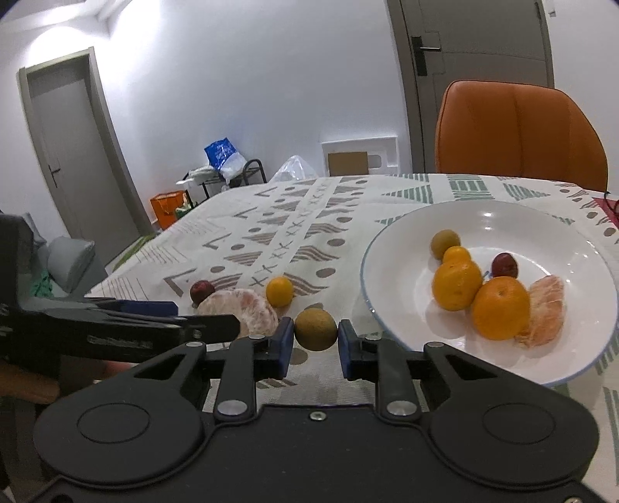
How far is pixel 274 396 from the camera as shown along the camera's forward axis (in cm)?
17.3

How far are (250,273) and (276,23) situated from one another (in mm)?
1749

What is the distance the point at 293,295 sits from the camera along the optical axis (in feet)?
0.827

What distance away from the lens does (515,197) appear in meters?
0.319

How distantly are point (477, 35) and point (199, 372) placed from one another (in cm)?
172.5

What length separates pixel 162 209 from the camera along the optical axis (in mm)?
2322

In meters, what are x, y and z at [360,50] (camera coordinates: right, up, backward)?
(0.233, 1.126, -1.286)

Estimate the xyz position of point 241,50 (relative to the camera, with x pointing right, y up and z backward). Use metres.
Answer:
(-0.491, 1.319, -1.467)

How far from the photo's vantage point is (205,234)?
40.8 cm

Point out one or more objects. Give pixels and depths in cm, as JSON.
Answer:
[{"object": "white plate", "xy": [390, 248], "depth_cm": 23.7}, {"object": "small yellow-green round fruit", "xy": [315, 328], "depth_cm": 12.7}, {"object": "peeled pomelo segment", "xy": [543, 310], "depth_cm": 14.8}]

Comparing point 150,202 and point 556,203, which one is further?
point 150,202

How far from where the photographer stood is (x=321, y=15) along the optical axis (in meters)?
1.211

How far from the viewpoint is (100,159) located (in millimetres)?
1998

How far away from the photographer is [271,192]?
503 mm

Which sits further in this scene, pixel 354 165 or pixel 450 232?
pixel 354 165

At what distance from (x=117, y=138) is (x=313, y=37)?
1963 millimetres

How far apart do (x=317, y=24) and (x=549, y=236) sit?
66.24 inches

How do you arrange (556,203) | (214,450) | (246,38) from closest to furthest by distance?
(214,450) < (556,203) < (246,38)
